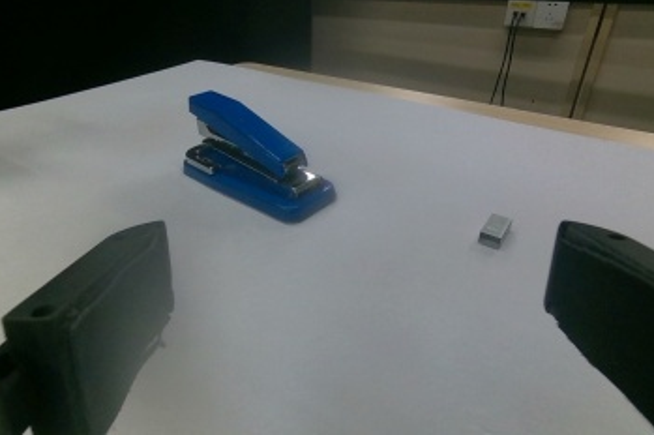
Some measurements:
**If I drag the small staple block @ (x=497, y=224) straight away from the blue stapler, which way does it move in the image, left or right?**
right

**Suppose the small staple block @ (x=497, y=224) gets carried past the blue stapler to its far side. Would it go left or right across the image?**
left

